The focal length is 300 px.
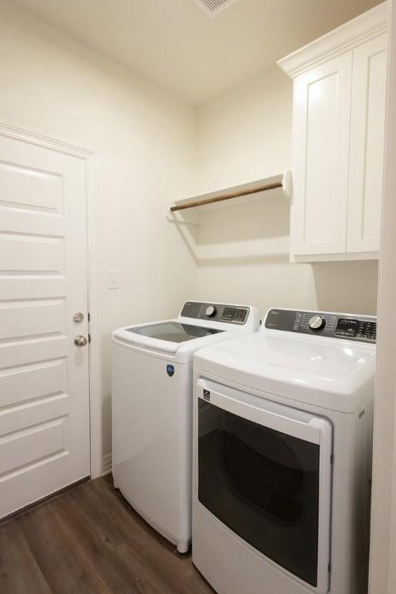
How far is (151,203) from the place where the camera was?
7.32ft

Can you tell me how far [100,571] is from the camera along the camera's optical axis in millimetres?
1350

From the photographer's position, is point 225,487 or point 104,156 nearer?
point 225,487

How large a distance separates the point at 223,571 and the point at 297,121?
2.05 m

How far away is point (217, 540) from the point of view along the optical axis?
4.01 feet

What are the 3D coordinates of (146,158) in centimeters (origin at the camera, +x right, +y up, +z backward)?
(-37, 100, -218)

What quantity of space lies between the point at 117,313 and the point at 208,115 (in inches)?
69.7

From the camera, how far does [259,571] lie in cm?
107

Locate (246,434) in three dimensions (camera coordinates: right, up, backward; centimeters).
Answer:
(17, -49, -108)

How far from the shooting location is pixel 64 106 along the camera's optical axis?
1.75 metres

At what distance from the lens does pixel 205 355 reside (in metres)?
1.26

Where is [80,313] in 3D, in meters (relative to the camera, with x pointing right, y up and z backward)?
(-0.72, -0.10, -1.87)

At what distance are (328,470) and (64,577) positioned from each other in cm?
127

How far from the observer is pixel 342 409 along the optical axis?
2.82ft

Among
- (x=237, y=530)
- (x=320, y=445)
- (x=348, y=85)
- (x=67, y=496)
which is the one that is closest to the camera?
(x=320, y=445)

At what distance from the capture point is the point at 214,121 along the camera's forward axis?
2.43 meters

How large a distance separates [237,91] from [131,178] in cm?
105

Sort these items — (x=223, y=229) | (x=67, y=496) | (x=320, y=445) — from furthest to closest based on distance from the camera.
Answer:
1. (x=223, y=229)
2. (x=67, y=496)
3. (x=320, y=445)

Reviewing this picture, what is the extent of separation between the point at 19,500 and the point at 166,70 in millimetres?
2793

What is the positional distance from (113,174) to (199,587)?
87.5 inches

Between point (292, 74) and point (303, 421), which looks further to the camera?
point (292, 74)

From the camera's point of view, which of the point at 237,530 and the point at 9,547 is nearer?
the point at 237,530

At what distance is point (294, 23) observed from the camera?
1643 mm
